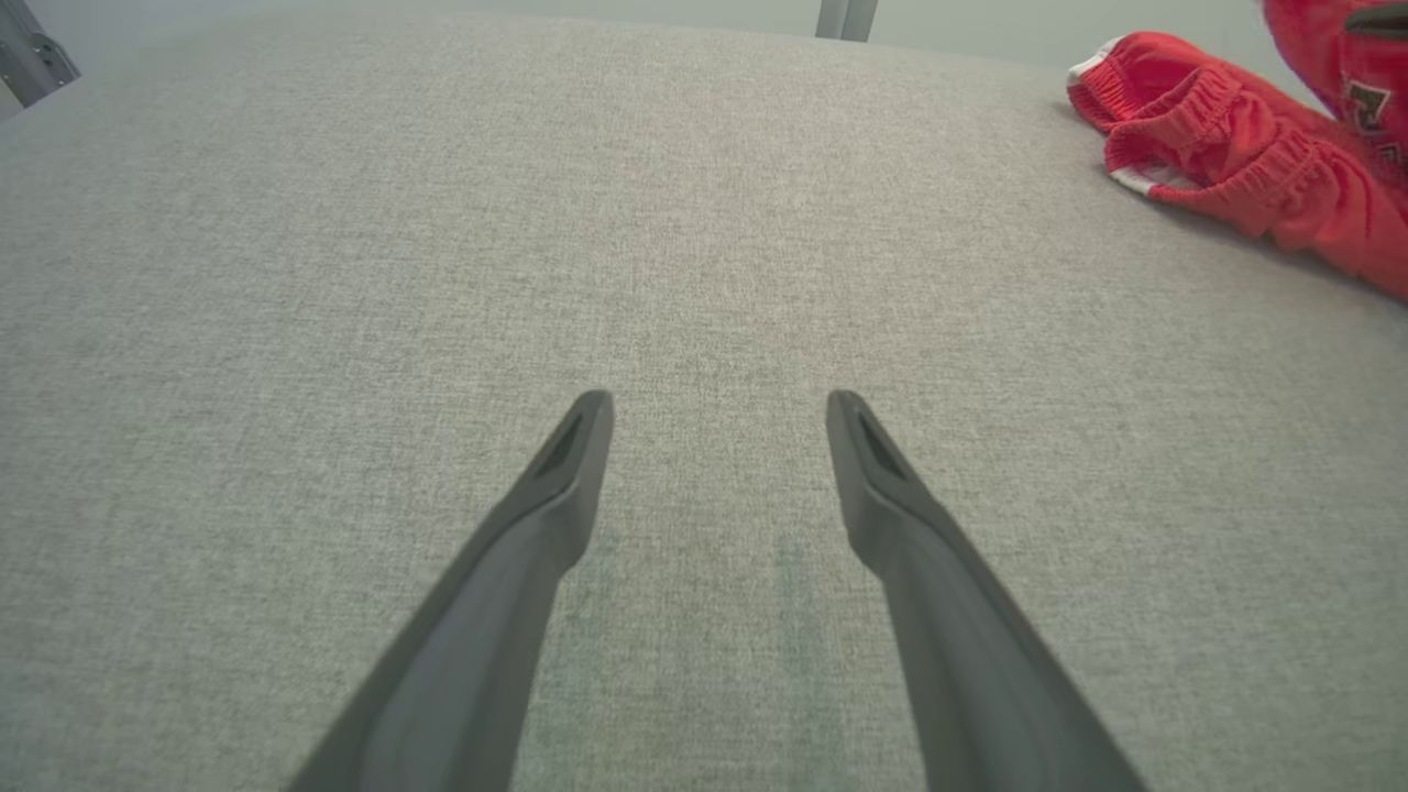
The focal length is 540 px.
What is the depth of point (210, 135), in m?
0.220
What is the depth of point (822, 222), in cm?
20.8
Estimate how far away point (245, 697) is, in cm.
11.0
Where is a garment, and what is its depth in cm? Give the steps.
Position in the image: (1219, 146)
Endpoints: (1223, 219), (1281, 93)
Apparent size = √((1281 − 1223)² + (219 − 93)²) = 139 px
True size ≈ 5.6 cm
Distance = focal length × true size / apparent size = 540 × 5.6 / 139 = 21.8 cm
